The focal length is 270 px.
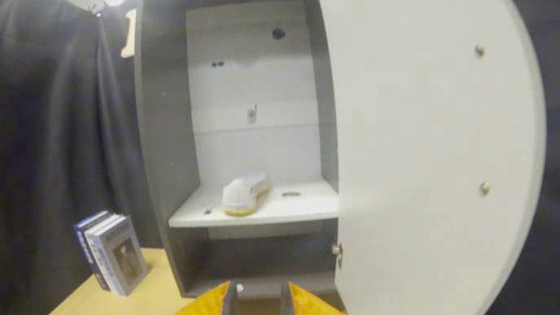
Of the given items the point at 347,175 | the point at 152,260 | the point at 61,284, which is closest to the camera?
the point at 347,175

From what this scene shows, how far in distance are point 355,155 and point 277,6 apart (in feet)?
1.930

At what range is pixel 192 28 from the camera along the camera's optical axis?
0.653 meters

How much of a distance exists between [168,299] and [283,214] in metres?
0.468

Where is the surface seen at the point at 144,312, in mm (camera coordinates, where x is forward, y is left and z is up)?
(520, 355, -459)

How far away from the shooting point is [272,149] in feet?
2.362

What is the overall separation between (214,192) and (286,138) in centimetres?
25.1

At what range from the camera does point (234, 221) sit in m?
0.457

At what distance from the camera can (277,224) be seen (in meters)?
0.749

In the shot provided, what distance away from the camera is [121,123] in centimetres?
90.0

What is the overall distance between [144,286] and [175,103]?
60.9cm

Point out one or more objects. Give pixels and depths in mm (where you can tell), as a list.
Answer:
- cabinet door (431,119)
- shoe cabinet (163,119): 483 mm

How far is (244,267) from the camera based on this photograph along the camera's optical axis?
573mm

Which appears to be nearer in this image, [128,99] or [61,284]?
[61,284]

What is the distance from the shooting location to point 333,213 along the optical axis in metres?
0.461

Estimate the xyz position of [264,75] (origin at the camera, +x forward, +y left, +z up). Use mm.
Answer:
(688, 40, 255)

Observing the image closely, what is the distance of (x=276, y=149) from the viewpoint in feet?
2.363

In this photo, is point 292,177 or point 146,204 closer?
point 292,177
